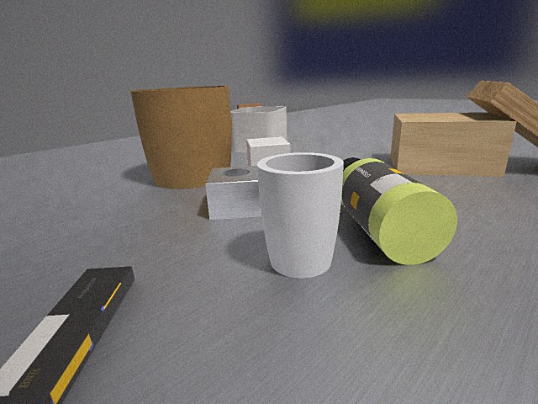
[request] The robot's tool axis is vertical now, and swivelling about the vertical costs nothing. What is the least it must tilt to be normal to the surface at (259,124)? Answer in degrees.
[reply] roughly 90°
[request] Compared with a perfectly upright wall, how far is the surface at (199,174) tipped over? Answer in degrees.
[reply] roughly 8°
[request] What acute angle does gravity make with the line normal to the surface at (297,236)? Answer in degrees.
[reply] roughly 85°
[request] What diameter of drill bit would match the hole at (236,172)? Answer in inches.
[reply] roughly 1 in
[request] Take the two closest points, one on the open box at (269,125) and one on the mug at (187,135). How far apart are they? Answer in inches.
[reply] roughly 2 in
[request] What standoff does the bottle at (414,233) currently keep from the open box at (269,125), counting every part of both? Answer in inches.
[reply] roughly 8 in
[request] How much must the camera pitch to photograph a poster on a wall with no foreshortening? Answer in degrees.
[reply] roughly 21°
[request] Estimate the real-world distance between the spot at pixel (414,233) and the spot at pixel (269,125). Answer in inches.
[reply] roughly 12 in
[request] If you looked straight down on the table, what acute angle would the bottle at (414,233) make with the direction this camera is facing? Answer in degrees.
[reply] roughly 5°
